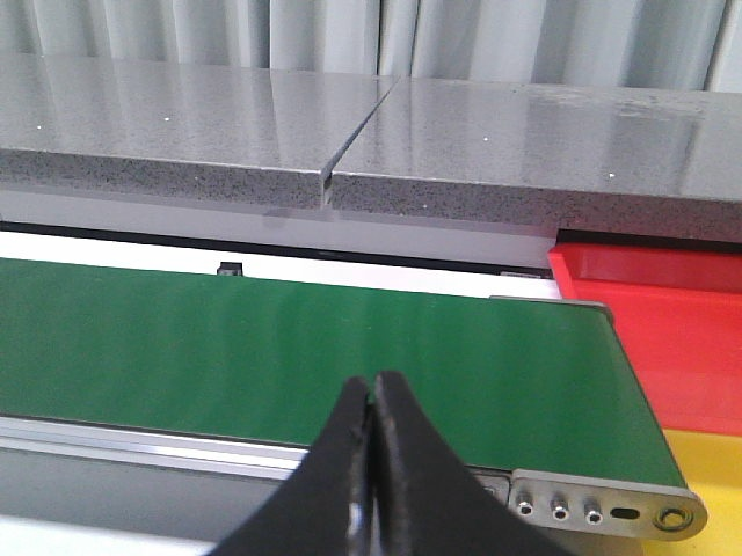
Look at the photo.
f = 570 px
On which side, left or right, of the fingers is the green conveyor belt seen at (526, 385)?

right

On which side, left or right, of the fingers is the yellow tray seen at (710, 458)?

right

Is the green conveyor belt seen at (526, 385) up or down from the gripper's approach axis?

down

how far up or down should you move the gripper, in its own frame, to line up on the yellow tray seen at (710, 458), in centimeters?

14.5 down

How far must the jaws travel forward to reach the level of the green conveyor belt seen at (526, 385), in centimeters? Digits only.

16.0

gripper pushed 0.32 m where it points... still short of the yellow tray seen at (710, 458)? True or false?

False.

